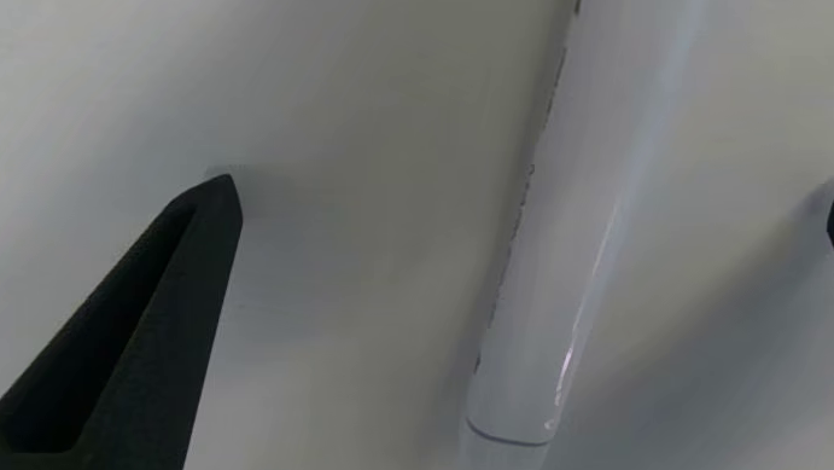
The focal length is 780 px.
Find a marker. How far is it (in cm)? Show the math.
Position in the image: (578, 196)
Edge pixels: (529, 166), (639, 195)
Span in the image = √((639 - 529)² + (195 - 166)²) = 114 px
True span ≈ 1.7 cm
Distance = focal length × true span / span in the image = 780 × 1.7 / 114 = 11.6 cm
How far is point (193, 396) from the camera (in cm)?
9.9
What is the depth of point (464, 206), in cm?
13.0
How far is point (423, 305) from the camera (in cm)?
13.8
